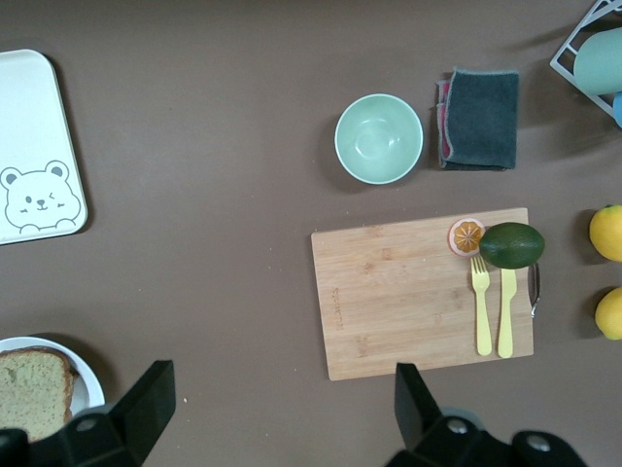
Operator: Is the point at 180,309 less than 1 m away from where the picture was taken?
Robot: Yes
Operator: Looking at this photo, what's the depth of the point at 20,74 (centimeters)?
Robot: It's 53.7 cm away.
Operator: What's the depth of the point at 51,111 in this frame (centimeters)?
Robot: Its depth is about 54.5 cm.
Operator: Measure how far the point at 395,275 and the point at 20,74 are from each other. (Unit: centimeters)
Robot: Close to 62.0 cm.
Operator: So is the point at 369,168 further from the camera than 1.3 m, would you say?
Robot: No
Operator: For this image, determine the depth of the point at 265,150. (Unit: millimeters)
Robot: I'd estimate 561 mm.
